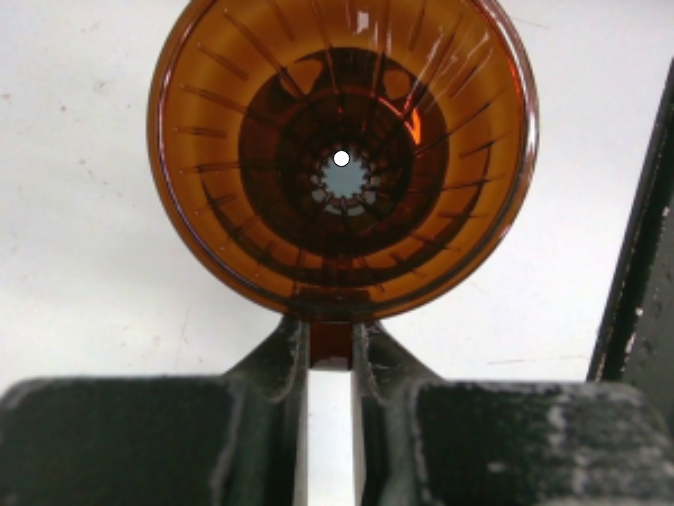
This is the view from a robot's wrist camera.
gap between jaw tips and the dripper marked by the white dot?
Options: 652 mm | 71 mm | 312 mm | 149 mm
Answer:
71 mm
